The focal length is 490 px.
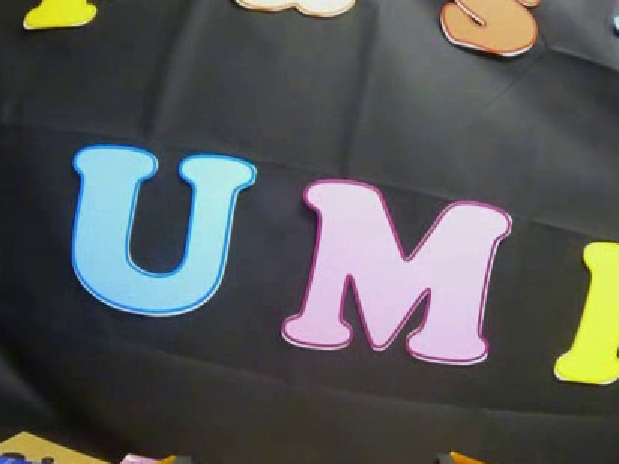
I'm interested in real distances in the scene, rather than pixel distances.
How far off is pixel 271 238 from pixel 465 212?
0.330 m

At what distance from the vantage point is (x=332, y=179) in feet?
2.705

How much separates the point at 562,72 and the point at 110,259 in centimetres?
92.8

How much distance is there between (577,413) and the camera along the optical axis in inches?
30.03

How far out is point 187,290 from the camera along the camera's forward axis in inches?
32.64

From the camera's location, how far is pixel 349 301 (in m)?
0.804

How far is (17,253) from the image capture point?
877 mm

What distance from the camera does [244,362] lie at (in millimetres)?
809

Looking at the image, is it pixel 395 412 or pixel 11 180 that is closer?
pixel 395 412

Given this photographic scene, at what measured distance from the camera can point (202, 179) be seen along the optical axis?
842 mm

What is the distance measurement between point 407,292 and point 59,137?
750 millimetres

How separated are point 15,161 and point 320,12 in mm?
699

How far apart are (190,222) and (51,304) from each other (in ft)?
1.127

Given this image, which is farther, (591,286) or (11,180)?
(11,180)

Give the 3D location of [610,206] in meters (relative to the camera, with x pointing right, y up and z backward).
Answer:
(0.548, 0.063, -0.782)

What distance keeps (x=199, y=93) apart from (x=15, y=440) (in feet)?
2.745

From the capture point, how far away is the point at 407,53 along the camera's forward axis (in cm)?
82.4

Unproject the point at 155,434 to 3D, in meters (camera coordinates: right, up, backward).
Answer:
(-0.292, -0.428, -0.816)

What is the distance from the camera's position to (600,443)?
75.2 cm

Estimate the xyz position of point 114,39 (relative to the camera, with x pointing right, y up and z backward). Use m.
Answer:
(-0.401, 0.460, -0.893)
